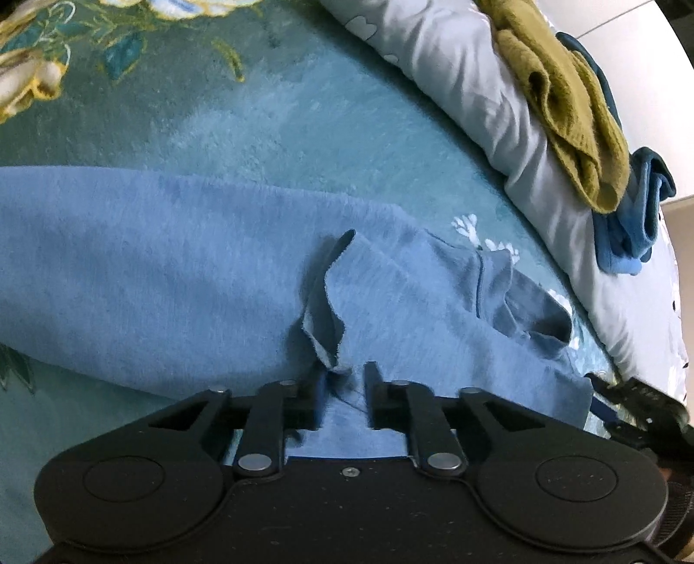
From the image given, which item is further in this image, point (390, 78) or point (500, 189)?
point (500, 189)

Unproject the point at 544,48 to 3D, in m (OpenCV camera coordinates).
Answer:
(0.199, -0.251, 0.220)

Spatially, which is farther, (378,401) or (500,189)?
(500,189)

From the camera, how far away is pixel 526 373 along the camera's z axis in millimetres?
235

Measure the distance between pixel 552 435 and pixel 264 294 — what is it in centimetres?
14.8

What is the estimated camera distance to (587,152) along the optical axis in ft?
0.746

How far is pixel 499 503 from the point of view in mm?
45

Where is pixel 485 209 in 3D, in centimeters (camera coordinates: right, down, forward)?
(12.1, -7.4, 27.3)

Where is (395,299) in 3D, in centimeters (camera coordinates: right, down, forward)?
(2.5, 0.5, 18.9)

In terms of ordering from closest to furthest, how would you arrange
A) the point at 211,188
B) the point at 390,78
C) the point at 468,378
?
1. the point at 211,188
2. the point at 468,378
3. the point at 390,78

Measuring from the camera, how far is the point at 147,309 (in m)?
0.139

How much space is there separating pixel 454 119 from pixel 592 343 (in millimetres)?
341

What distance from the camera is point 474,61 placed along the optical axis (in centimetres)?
20.4

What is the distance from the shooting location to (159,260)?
0.145m

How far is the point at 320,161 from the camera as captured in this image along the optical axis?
199 millimetres

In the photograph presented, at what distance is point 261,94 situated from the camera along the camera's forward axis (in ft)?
0.609

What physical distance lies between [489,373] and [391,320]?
0.313 feet

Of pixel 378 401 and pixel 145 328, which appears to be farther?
pixel 145 328

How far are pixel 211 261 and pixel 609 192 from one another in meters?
0.353

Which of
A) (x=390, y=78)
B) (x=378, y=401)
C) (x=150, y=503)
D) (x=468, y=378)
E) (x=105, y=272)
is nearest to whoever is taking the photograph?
(x=150, y=503)

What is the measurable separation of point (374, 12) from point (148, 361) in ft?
0.931

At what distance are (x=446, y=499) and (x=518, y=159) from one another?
0.286m

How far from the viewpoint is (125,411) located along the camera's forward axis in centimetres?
12.4
